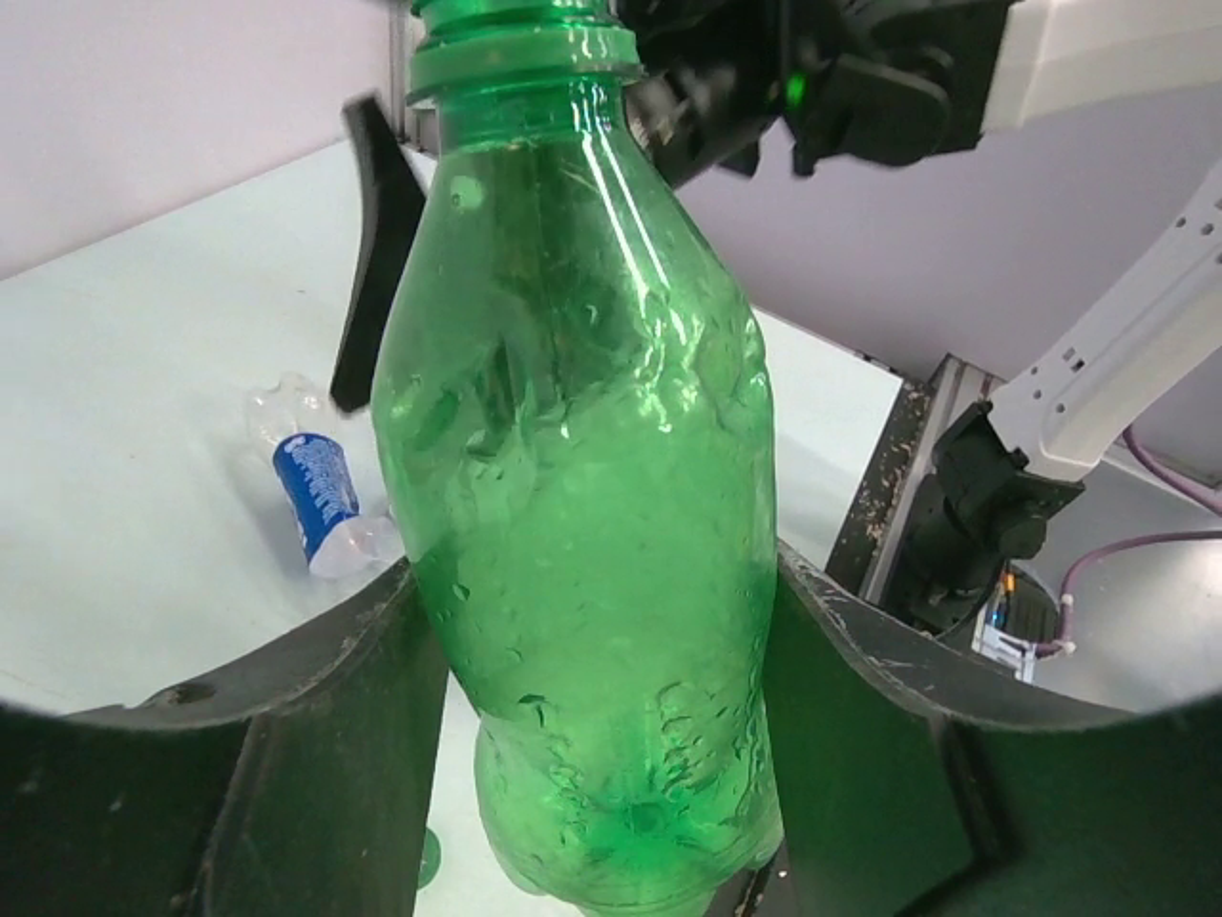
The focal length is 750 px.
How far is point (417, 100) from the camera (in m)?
0.098
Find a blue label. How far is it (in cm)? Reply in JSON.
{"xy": [312, 467], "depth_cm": 46.8}
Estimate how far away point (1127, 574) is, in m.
0.637
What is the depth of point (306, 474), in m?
0.465
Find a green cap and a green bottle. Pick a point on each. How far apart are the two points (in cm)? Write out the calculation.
Green cap: pixel (482, 39), depth ≈ 9.1 cm
Green bottle: pixel (575, 396), depth ≈ 9.6 cm
Difference in the image plane ≈ 4.5 cm
Depth difference = 9.6 − 9.1 = 0.5 cm
Straight-line distance = √(difference in the image plane² + depth difference²) = √(4.5² + 0.5²) = 4.5 cm
